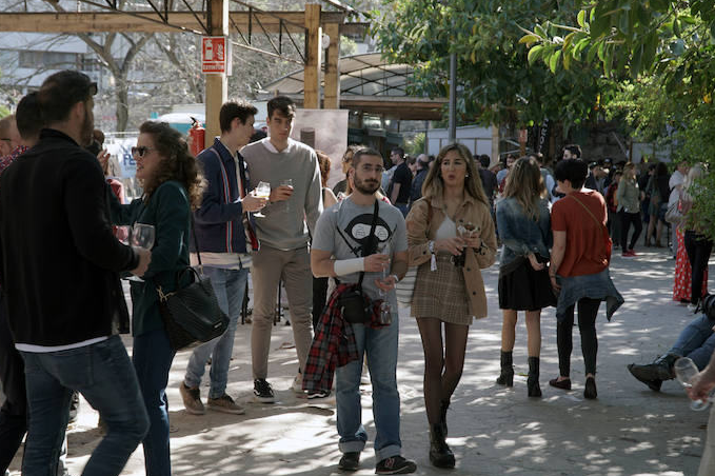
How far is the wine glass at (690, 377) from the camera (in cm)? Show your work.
Opposite edges: (678, 358), (704, 409)
Physical size ≈ 22.3 cm
Size in the image = √((704 - 678)² + (409 - 358)²) = 57 px
Focal length ≈ 950 px
Depth = focal length · physical size / size in the image = 950 · 22.3 / 57 = 371.7 cm
